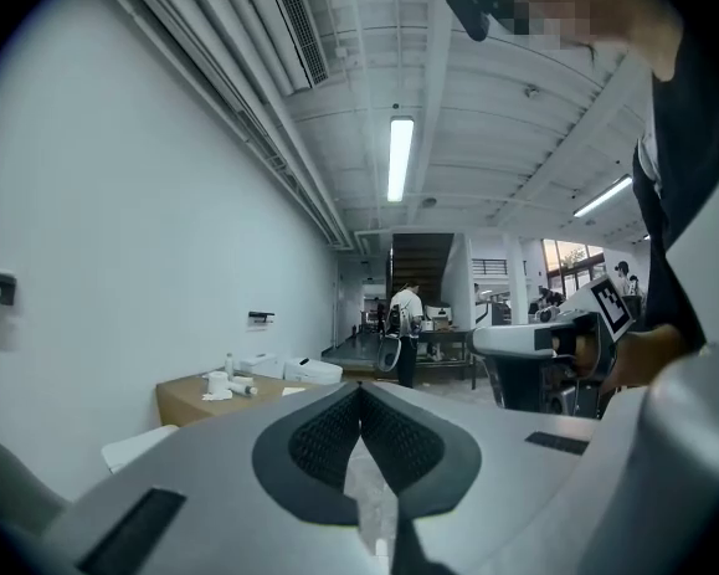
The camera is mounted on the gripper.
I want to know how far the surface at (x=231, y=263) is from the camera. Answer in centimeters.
129.9 cm.
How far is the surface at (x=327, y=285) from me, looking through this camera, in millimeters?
The surface at (x=327, y=285) sits about 3719 mm away.
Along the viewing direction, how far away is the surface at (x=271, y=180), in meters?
The camera is 1.757 m from the surface at (x=271, y=180).
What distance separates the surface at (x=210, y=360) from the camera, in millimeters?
Somewhere near 1049 mm.
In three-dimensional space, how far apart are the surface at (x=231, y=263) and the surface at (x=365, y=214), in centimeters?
Around 244.1 cm.
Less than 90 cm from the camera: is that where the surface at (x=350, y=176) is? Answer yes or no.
No
